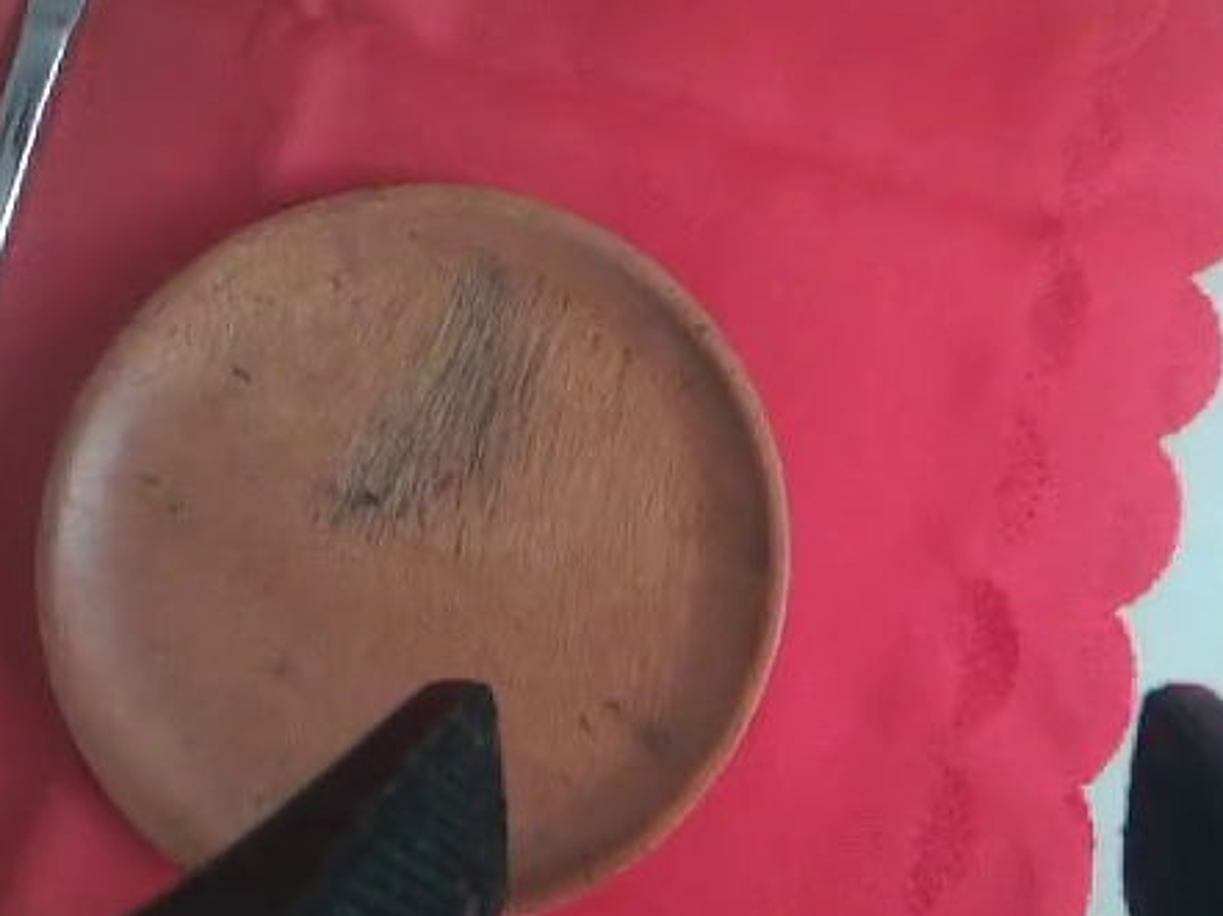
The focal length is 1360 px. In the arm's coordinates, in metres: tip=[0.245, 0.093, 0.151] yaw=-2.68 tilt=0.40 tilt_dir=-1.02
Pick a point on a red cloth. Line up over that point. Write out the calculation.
Red cloth: pixel (911, 62)
Spot straight below the gripper: (832, 599)
Offset right in the picture ≈ 0.016 m
Offset up in the picture ≈ 0.115 m
Picture right, in the arm's axes = (cos(yaw), sin(yaw)) = (cos(-2.68), sin(-2.68)) = (-0.895, -0.445)
Picture up, in the arm's axes = (-sin(yaw), cos(yaw)) = (0.445, -0.895)
Move = offset right × picture right + offset up × picture up = 0.016 × (-0.895, -0.445) + 0.115 × (0.445, -0.895) = (0.037, -0.110) m
New position = tip + move = (0.245, 0.093) + (0.037, -0.110) = (0.282, -0.017) m
Length of the move = √(0.037² + (-0.110)²) = 0.116 m
Lined up before moving (within 0.02 m)? 0.116 ≥ 0.02, so no
